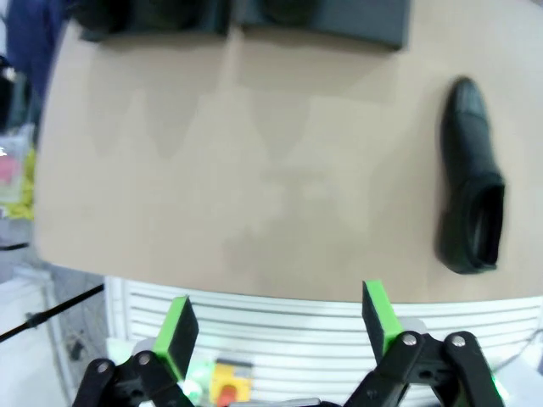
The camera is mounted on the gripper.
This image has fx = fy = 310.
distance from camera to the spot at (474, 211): 0.31 m
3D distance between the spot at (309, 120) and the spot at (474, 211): 0.24 m
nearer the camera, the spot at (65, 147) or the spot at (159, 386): the spot at (159, 386)
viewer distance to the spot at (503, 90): 0.37 m
